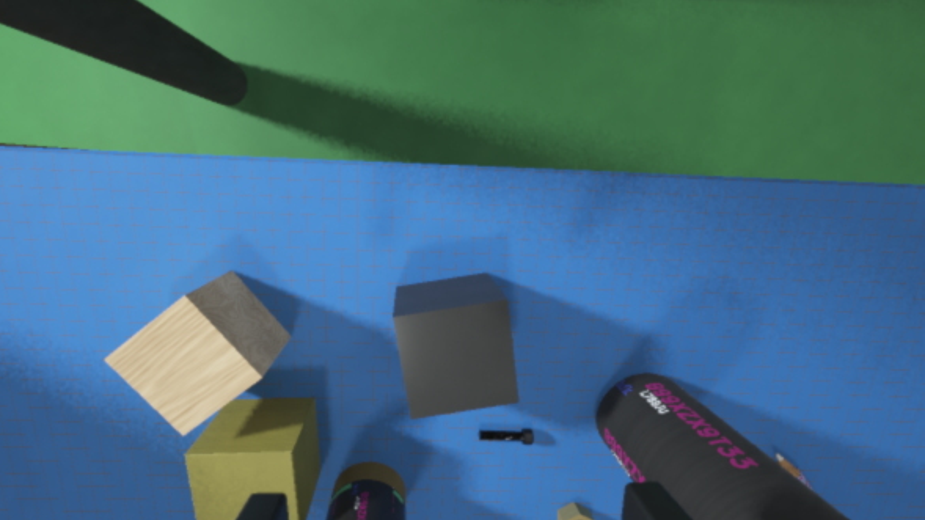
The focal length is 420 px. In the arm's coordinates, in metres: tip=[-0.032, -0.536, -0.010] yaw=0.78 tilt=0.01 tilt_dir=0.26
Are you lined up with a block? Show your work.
Block: pixel (454, 346)
Going straight down, the gripper lands at: (437, 372)
Gap right in the image ~ 0.008 m
Gap up in the image ~ 0.012 m
Image right, in the arm's axes = (cos(yaw), sin(yaw)) = (cos(0.78), sin(0.78)) = (0.711, 0.703)
Image up, in the arm's axes = (-sin(yaw), cos(yaw)) = (-0.703, 0.711)
Move = gap right * image right + gap up * image up = 0.008 * (0.711, 0.703) + 0.012 * (-0.703, 0.711) = (-0.003, 0.014) m
New position = tip + move = (-0.032, -0.536) + (-0.003, 0.014) = (-0.035, -0.522) m
Length of the move = sqrt((-0.003)**2 + 0.014**2) = 0.014 m
Lined up (within 0.02 m)? 0.014 < 0.02, so yes
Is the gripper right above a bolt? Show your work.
Bolt: pixel (509, 435)
Going straight down, the gripper lands at: (437, 372)
Gap right in the image ~ 0.044 m
Gap up in the image ~ -0.063 m
Image right, in the arm's axes = (cos(yaw), sin(yaw)) = (cos(0.78), sin(0.78)) = (0.711, 0.703)
Image up, in the arm's axes = (-sin(yaw), cos(yaw)) = (-0.703, 0.711)
Move = gap right * image right + gap up * image up = 0.044 * (0.711, 0.703) + (-0.063) * (-0.703, 0.711) = (0.076, -0.014) m
New position = tip + move = (-0.032, -0.536) + (0.076, -0.014) = (0.044, -0.550) m
Length of the move = sqrt(0.076**2 + (-0.014)**2) = 0.077 m
Lined up (within 0.02 m)? 0.077 >= 0.02, so no
